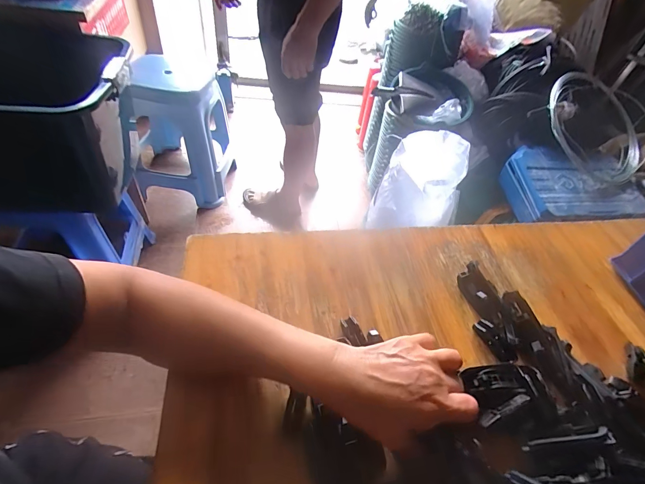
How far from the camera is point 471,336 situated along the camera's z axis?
1.229 ft

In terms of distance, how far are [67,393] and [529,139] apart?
1.74 metres

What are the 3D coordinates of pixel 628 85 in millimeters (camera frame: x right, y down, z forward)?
(1547, -789, 1662)

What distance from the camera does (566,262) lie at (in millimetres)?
469

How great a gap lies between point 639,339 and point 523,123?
1097mm

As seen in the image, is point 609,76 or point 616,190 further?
point 609,76

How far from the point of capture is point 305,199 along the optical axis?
158.4 cm

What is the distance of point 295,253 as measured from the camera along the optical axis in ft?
1.37

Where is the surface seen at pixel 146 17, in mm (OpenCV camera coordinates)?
(-739, -947, 1440)

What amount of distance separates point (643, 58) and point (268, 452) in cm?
242.4

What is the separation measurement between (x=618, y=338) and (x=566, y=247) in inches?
5.68

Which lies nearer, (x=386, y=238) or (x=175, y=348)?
(x=175, y=348)

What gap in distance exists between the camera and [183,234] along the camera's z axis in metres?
1.45

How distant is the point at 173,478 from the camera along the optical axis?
10.28 inches

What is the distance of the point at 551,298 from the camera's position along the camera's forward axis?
42.4 cm

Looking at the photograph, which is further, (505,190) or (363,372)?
(505,190)

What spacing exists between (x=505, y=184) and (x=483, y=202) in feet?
0.80

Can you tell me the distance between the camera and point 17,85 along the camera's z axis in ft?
3.15

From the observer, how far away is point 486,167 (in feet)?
4.46

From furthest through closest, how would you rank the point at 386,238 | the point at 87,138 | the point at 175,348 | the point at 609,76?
the point at 609,76
the point at 87,138
the point at 386,238
the point at 175,348

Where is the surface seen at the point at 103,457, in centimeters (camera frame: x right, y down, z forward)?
(-23.0, 22.7, 36.3)

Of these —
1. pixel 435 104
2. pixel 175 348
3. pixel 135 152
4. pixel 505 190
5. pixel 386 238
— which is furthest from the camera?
pixel 135 152

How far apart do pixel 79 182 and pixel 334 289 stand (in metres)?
0.81
